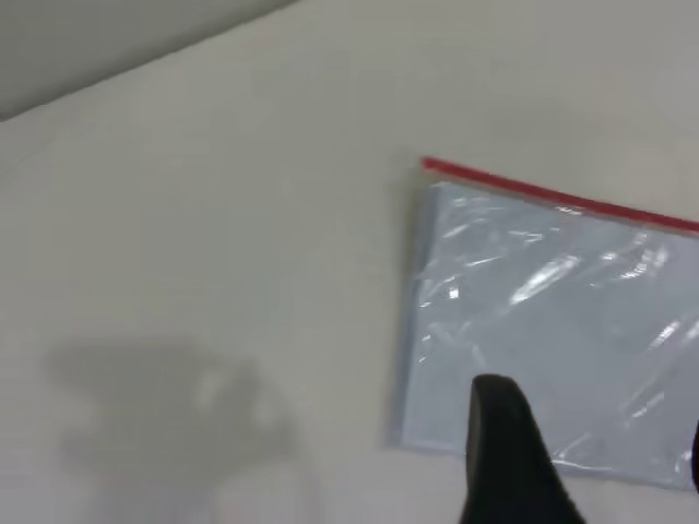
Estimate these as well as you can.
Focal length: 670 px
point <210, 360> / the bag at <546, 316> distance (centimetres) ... 28.3
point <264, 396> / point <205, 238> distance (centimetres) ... 12.9
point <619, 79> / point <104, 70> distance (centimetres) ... 44.4
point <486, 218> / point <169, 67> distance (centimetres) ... 28.6
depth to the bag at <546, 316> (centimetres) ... 57.4
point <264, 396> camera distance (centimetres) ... 50.8
